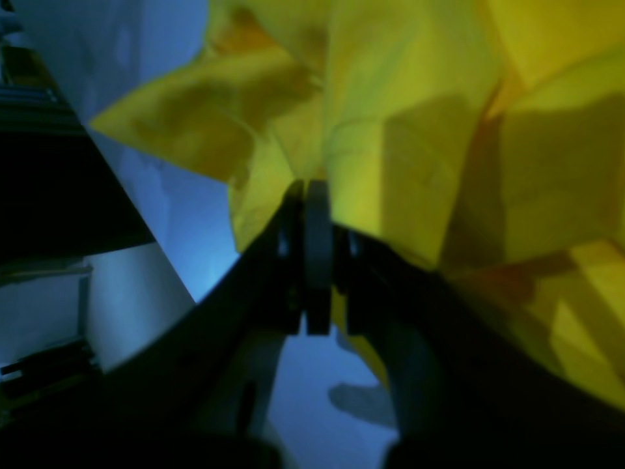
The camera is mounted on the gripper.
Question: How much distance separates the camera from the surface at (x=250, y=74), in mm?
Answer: 160 millimetres.

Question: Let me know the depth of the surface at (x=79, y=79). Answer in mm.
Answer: Its depth is about 422 millimetres.

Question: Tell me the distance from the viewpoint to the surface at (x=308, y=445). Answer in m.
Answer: I'd estimate 0.215 metres.

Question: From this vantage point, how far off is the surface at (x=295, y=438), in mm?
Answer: It's roughly 224 millimetres from the lens.

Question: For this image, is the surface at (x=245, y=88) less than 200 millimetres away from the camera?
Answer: Yes.

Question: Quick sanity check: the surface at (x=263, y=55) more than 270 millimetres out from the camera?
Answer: No.

